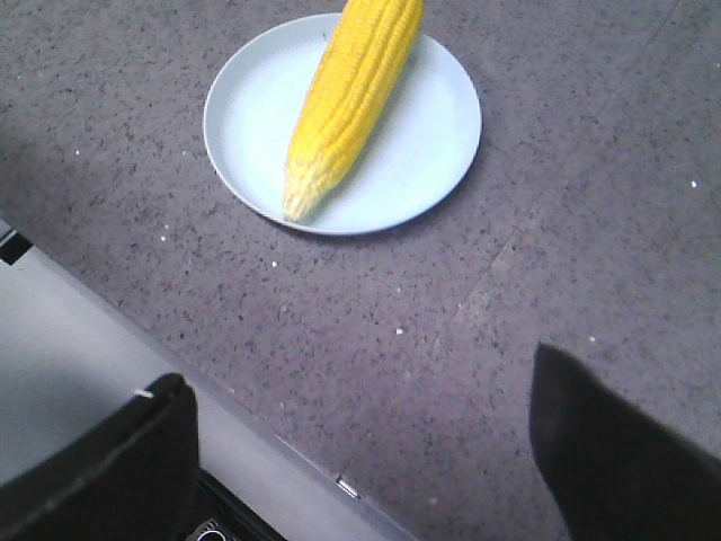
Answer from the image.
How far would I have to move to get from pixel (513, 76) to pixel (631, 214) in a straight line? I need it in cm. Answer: 13.4 centimetres
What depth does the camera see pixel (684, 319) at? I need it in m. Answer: 0.334 metres
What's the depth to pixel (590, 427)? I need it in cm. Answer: 9.1 centimetres
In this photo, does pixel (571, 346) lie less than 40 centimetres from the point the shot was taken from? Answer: yep
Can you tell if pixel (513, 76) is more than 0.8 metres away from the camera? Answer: nope
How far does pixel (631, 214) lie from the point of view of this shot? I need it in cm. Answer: 36.5 centimetres
